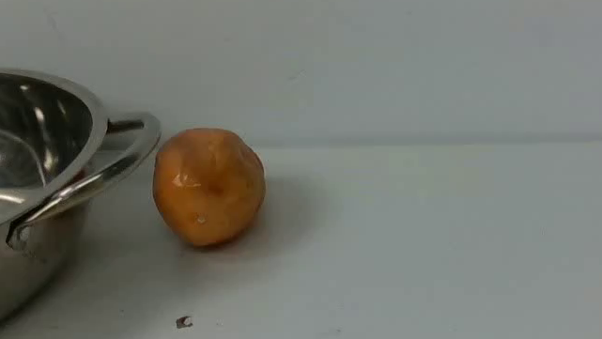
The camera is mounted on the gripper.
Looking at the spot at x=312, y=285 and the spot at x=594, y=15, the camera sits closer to the spot at x=312, y=285.
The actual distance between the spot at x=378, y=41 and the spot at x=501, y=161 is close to 111mm.
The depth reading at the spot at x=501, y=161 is 529mm.
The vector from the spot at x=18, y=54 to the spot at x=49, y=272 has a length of 245mm.
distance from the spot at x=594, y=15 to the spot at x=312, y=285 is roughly 257mm
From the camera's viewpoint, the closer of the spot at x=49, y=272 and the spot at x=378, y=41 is the spot at x=49, y=272.
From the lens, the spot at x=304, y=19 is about 556mm away.
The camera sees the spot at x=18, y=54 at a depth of 606mm.
